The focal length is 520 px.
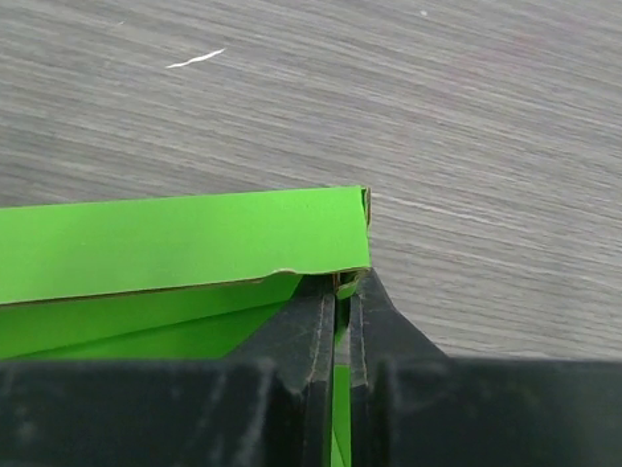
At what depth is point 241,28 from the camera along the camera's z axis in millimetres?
229

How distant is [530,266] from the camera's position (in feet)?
0.683

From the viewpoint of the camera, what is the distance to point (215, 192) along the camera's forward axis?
201mm

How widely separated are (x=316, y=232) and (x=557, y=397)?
0.267ft

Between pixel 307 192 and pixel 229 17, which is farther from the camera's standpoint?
pixel 229 17

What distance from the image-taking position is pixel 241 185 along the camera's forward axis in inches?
8.02

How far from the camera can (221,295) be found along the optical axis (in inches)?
5.80

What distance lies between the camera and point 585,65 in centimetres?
25.2

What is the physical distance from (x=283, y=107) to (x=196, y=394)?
0.631 ft

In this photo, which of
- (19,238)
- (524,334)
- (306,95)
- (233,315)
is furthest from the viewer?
(306,95)

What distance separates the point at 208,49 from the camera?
22.3cm

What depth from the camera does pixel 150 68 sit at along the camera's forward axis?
21.6cm

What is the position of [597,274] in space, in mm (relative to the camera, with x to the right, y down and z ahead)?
(122, 18, 211)

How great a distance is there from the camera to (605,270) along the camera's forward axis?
0.212m

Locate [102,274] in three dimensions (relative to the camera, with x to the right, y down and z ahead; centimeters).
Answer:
(-3.9, 0.8, 10.0)

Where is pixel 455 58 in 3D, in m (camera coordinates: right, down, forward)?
(0.070, -0.084, 0.241)

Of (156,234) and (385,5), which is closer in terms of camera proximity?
(156,234)

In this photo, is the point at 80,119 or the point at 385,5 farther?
the point at 385,5

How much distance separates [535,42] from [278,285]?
0.198 meters

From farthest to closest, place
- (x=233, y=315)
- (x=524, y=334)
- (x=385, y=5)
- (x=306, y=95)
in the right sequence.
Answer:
(x=385, y=5) → (x=306, y=95) → (x=524, y=334) → (x=233, y=315)

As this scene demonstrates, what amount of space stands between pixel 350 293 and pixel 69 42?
0.558 feet

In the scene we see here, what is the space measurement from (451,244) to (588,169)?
8.2 centimetres

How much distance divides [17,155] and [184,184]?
0.060 m
